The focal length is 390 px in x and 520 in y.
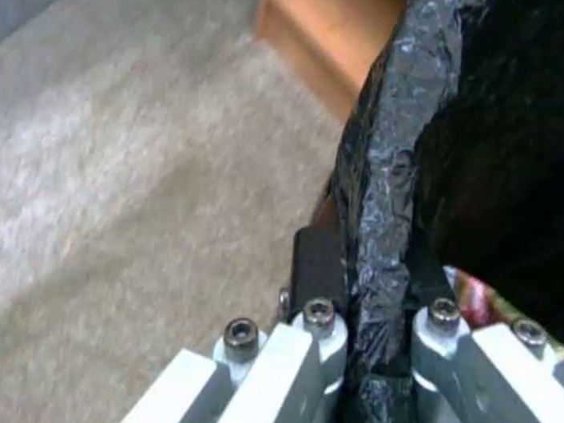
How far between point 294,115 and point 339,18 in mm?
128

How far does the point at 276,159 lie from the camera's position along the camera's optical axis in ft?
1.674

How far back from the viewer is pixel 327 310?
90 mm

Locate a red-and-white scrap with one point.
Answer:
[480, 304]

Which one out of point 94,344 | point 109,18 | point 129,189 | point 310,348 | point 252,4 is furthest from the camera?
point 252,4

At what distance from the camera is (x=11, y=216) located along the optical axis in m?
0.391

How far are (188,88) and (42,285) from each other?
243 millimetres

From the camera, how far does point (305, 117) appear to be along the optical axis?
554 millimetres

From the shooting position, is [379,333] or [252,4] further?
[252,4]

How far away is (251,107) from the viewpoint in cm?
53.5

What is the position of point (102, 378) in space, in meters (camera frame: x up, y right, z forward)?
(-0.110, -0.156, 0.355)

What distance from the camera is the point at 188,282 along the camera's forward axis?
16.19 inches

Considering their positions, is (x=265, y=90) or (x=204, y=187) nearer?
(x=204, y=187)

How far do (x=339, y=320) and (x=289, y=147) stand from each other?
442 mm

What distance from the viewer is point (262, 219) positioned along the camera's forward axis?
0.467m

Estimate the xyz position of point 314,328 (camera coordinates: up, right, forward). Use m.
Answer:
(-0.020, 0.007, 0.088)

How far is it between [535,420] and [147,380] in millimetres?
355

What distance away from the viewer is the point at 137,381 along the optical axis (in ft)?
1.182
